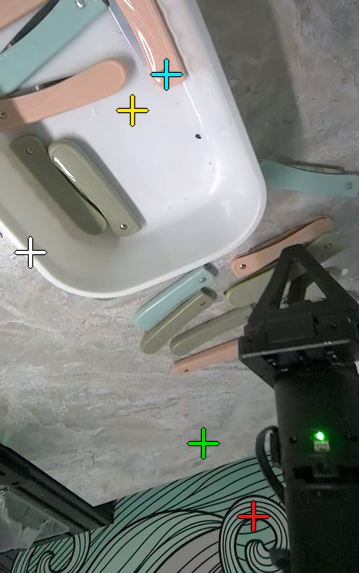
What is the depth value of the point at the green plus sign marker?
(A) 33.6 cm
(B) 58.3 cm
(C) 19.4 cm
(B)
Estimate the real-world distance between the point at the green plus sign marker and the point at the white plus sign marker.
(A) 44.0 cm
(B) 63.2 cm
(A)
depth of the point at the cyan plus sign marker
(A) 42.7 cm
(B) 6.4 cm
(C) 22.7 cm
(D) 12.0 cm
(C)
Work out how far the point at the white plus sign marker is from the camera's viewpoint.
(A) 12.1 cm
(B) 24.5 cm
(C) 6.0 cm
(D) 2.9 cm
(B)
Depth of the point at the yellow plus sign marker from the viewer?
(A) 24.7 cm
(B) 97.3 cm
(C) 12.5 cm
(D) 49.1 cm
(A)
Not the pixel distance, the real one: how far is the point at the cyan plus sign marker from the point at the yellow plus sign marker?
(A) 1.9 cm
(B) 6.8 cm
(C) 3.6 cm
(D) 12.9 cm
(C)
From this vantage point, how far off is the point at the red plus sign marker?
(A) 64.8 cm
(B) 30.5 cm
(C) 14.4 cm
(A)
